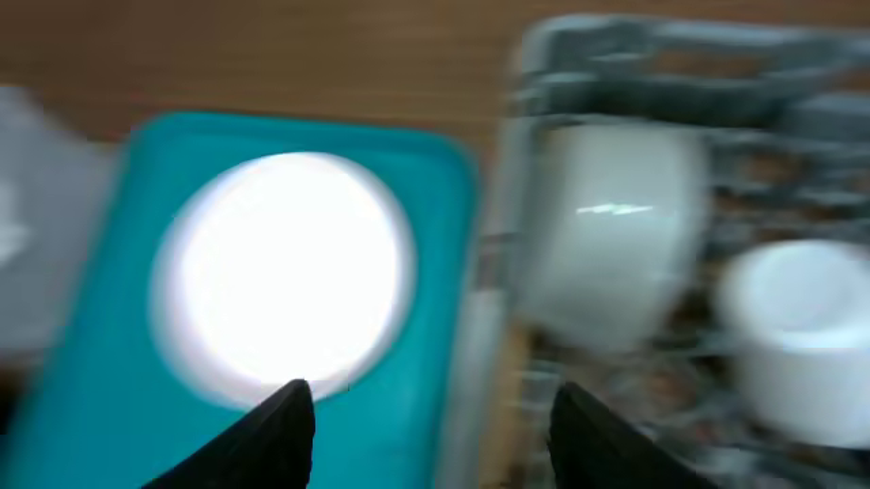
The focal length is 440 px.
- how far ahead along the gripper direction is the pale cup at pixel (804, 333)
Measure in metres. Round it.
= 0.08
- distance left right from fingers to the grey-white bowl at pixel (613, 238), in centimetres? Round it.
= right by 7
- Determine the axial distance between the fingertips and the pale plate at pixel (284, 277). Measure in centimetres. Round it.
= 22
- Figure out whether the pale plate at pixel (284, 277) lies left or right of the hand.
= left
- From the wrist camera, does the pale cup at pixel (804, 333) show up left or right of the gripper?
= right
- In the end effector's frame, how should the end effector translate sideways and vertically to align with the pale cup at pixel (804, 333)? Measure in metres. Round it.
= right by 0.15 / down by 0.04
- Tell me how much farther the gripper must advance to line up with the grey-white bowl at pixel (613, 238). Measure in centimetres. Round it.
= 9
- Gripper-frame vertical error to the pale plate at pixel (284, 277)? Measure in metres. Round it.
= down by 0.09
